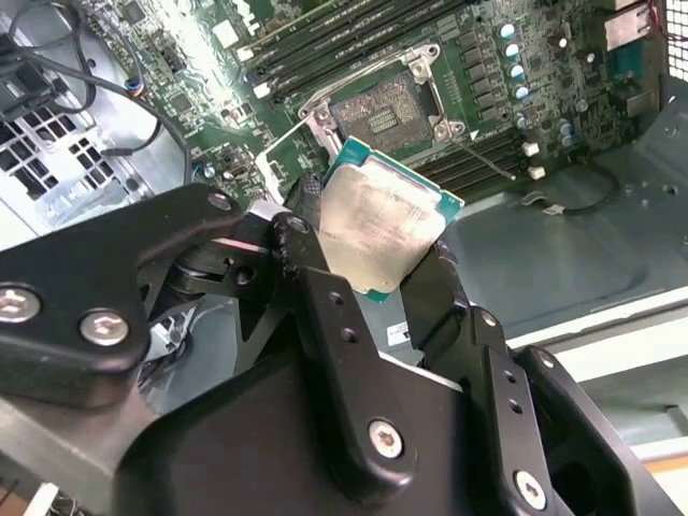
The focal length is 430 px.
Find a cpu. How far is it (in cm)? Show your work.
Location: (382, 226)
Edges: (321, 193), (425, 254)
Apparent size = sqrt((425 - 321)**2 + (254 - 193)**2) = 121 px
Actual size ~ 4.2 cm
Distance from the camera = focal length * actual size / apparent size = 430 * 4.2 / 121 = 14.9 cm
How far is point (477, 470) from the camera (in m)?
0.072
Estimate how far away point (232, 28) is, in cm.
26.8
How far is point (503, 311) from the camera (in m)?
0.247
